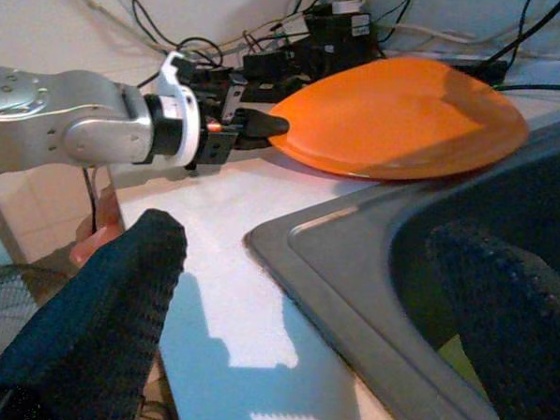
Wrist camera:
the plate at (401,118) camera depth: 38.3 cm
depth to point (171,75): 33.0 cm
point (126,277) range from camera: 7.1 cm
